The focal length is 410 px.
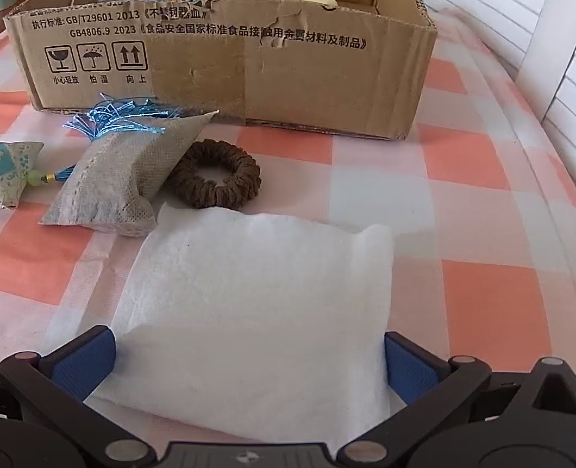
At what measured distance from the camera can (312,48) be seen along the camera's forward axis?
0.188 meters

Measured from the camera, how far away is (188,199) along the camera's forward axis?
0.602 feet

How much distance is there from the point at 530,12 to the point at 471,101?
0.186m

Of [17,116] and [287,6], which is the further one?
[17,116]

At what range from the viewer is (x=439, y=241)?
0.189m

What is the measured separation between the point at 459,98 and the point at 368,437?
0.284m

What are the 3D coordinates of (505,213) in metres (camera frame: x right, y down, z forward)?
(0.123, -0.011, 0.204)

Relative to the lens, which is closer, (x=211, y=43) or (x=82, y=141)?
(x=211, y=43)

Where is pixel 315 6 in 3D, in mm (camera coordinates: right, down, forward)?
(15, -108, 171)

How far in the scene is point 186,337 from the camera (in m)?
0.143

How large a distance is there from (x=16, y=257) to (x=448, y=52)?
0.383 metres

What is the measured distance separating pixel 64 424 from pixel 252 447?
3.6 centimetres

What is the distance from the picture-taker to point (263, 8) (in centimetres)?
17.4

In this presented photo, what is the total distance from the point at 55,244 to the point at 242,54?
133 mm

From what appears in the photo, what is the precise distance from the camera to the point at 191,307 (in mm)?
152

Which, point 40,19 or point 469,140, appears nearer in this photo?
point 40,19

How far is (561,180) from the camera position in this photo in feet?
0.763

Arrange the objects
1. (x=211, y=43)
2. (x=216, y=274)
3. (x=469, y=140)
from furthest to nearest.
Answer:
(x=469, y=140)
(x=211, y=43)
(x=216, y=274)

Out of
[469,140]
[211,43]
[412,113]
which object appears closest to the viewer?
[211,43]

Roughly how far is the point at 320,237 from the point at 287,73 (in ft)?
0.295

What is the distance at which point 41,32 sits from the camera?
0.183 meters

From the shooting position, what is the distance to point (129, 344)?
139 mm

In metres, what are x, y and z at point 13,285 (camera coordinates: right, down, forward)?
(-0.124, 0.023, 0.153)
